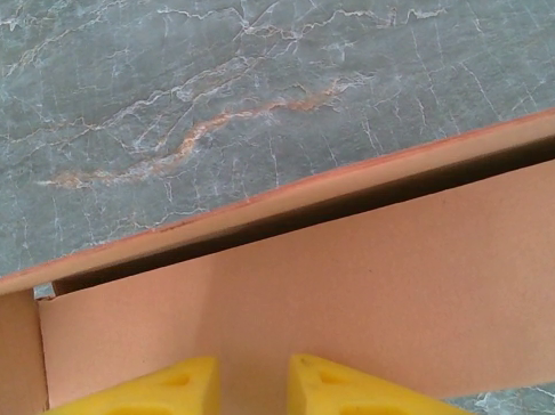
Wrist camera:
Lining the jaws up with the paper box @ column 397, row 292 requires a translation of twenty-seven millimetres right and twenty-one millimetres up.
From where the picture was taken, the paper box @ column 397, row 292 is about eighty-five millimetres away.
